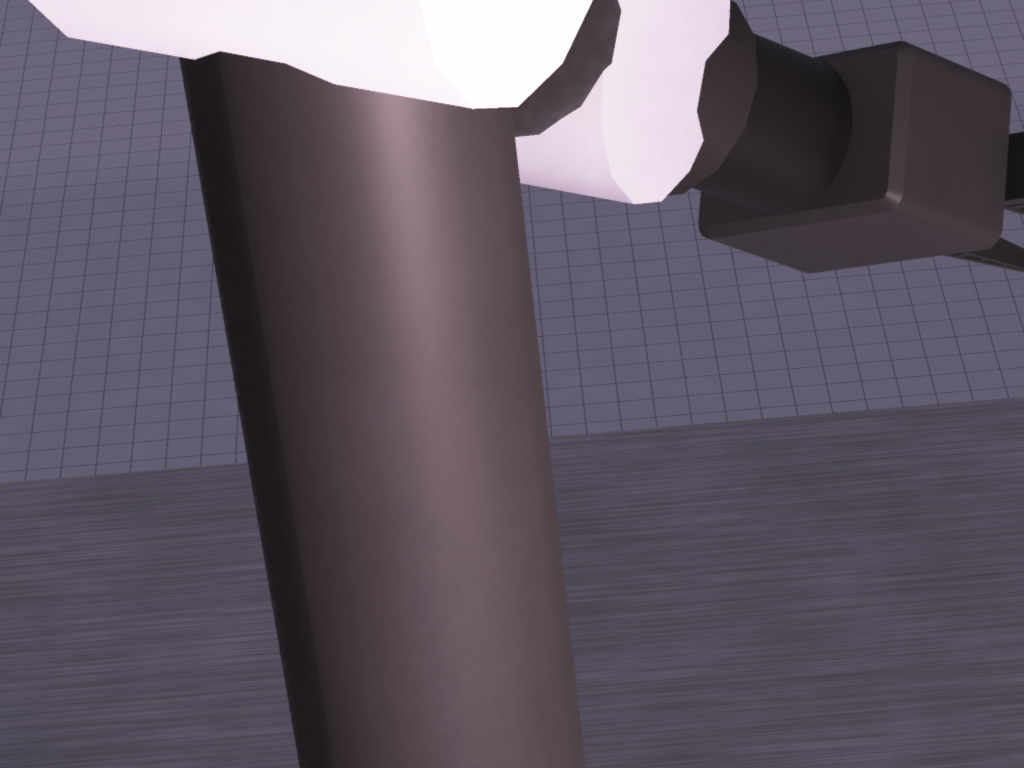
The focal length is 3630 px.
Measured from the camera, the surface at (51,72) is 335 centimeters away.
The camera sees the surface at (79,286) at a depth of 301 centimeters.
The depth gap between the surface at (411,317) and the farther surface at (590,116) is 29 centimeters.
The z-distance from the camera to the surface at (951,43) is 327 centimeters.
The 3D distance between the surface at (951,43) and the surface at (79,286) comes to 83 centimeters.
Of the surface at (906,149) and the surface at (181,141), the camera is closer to the surface at (906,149).
